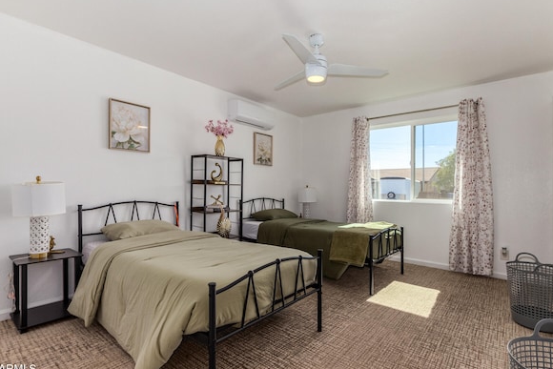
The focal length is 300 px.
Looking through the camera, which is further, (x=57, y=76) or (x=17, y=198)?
(x=57, y=76)

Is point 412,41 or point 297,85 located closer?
point 412,41

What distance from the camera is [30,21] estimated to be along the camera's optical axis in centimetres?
271

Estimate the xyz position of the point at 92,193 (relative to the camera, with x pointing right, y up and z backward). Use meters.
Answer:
(-1.93, -0.09, -3.13)

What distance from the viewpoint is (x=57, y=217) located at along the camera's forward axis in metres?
2.90

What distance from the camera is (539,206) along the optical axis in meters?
3.87

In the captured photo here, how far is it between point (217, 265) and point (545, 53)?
404 cm

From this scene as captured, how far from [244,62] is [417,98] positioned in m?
2.86

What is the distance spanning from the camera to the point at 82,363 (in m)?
2.01

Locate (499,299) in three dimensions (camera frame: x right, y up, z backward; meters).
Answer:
(2.41, -1.25, -3.31)

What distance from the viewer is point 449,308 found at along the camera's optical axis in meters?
3.06

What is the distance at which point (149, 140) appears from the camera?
3636mm

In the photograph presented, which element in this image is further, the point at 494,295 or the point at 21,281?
the point at 494,295

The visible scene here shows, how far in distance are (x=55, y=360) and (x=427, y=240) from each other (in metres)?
4.66

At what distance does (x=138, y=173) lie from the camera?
3.55 m

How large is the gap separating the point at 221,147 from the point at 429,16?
9.03 ft

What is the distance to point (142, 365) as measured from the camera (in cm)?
165

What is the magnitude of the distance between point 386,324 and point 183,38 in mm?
3305

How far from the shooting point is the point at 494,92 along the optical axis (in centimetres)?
413

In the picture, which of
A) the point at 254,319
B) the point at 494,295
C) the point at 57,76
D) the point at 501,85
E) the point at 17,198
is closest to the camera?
the point at 254,319

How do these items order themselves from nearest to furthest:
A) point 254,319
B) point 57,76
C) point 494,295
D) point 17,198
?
1. point 254,319
2. point 17,198
3. point 57,76
4. point 494,295

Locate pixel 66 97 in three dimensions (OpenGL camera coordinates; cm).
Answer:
(-208, 86, -296)

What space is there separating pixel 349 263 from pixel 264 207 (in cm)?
215
